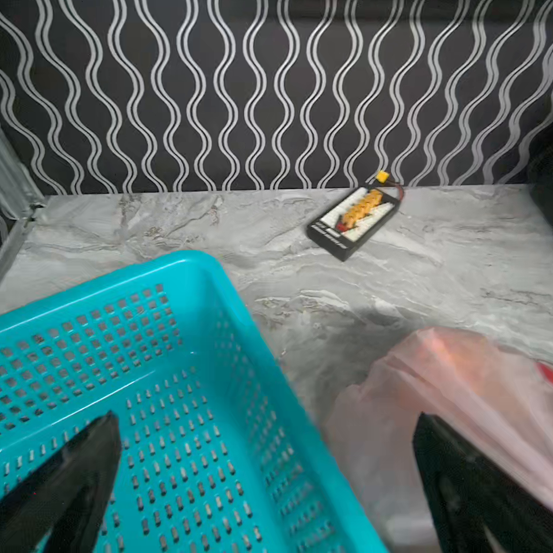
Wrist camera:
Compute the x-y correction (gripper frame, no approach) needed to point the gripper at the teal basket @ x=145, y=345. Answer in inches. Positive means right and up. [-4.5, -4.5]
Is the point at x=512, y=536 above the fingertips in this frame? no
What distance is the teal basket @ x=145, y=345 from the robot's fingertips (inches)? 9.1
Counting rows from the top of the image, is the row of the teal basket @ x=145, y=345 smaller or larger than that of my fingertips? smaller
